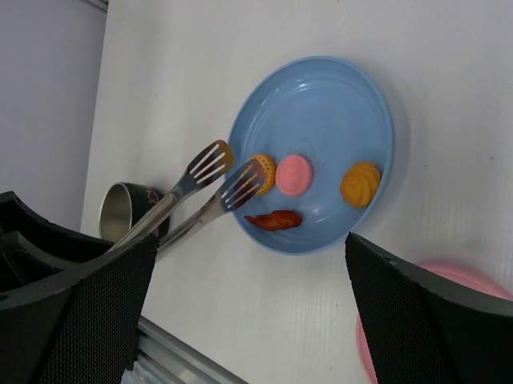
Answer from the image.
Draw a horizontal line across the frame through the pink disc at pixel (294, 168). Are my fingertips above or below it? Below.
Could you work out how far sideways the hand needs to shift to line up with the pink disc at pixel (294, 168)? Right by 4.4 cm.
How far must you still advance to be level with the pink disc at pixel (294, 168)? Around 15.2 cm.
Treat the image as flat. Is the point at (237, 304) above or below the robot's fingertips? Below.
